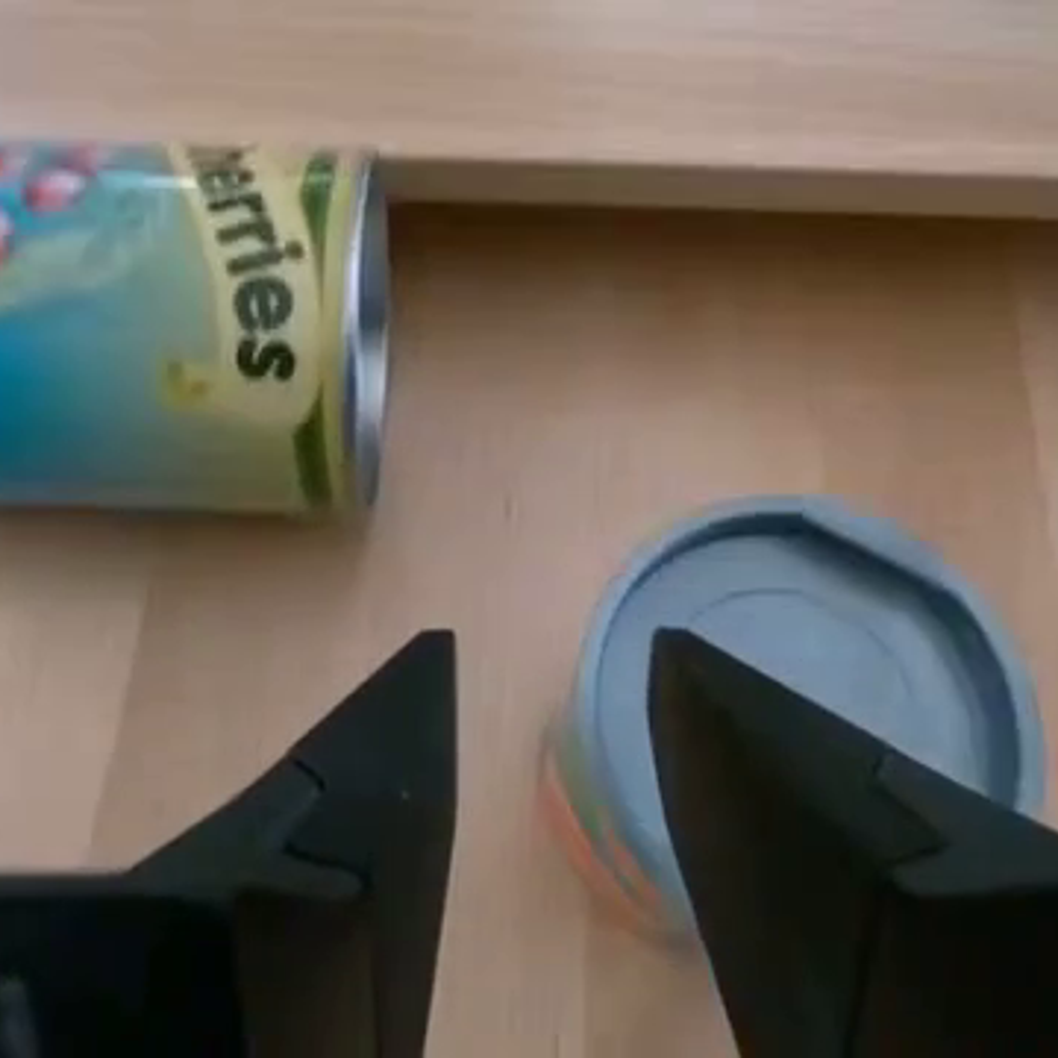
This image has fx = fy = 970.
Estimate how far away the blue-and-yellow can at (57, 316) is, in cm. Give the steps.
Actual size ≈ 6.0 cm
Edges: (51, 502), (63, 146)
Apparent size = √((63 - 51)² + (502 - 146)²) = 356 px
Distance = focal length × actual size / apparent size = 970 × 6.0 / 356 = 16.3 cm
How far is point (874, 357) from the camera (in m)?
0.222
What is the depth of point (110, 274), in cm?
14.9
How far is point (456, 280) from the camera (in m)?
0.228
